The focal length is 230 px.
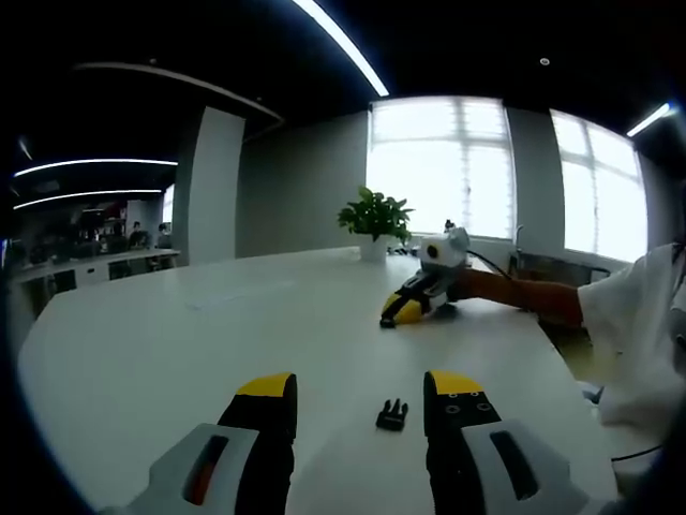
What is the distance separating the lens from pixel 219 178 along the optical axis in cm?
229.9

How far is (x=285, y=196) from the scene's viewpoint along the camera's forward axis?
9.791ft

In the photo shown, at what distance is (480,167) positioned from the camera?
2.049m

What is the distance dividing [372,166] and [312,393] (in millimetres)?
2748

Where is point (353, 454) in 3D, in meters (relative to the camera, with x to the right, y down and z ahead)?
(0.000, 0.117, 0.110)

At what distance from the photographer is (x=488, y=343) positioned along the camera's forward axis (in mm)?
254

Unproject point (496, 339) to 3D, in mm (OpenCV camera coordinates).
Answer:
(201, 98, 263)

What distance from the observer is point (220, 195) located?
2369 mm

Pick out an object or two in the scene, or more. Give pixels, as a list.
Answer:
- white desk (160, 354)

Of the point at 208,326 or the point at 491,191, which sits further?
the point at 491,191

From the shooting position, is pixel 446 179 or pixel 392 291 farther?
pixel 446 179

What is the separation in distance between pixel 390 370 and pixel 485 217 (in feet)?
8.022

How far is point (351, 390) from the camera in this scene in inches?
7.16

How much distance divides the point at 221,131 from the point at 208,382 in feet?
10.217

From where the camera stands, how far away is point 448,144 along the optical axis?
215.2cm

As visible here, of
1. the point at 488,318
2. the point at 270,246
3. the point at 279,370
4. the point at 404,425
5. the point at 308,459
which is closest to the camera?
the point at 308,459

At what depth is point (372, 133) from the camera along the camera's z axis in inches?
97.82

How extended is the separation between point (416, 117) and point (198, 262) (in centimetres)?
310.8
